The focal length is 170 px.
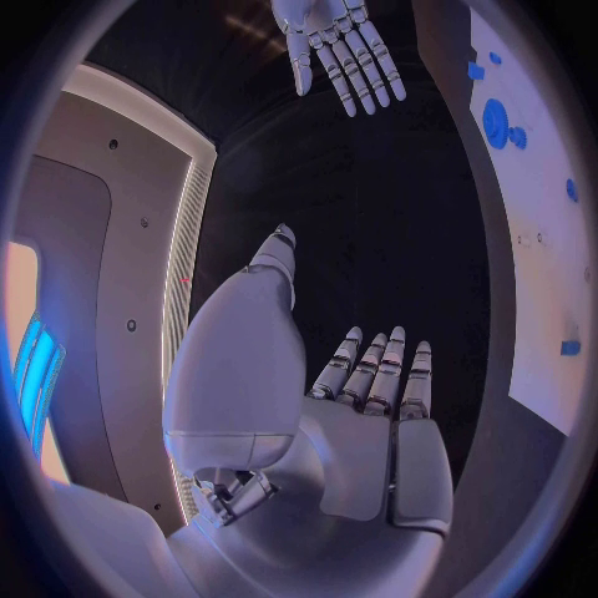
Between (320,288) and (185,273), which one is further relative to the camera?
(185,273)

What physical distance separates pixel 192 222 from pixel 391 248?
4.561 feet

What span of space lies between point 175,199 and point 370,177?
1383 mm

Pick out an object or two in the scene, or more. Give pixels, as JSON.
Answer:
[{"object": "board", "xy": [548, 249]}]

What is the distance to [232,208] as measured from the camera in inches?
36.39

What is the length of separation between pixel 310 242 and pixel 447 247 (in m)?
0.469

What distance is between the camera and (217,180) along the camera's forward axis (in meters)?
1.116

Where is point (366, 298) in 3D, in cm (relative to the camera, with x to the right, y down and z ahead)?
(20.4, -0.2, 49.9)

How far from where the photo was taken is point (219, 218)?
0.994 m

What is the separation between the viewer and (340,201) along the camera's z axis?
0.572 m

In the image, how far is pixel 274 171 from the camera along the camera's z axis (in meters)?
0.772

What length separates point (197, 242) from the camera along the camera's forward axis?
115.9cm

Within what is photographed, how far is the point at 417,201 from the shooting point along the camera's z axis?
0.424 meters

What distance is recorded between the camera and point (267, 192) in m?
0.778

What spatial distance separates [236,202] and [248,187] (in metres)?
0.112

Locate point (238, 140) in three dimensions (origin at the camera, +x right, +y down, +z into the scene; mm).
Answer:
(-496, -1007, 1044)

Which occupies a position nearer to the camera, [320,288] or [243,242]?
[320,288]

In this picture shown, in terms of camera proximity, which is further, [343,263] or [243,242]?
[243,242]
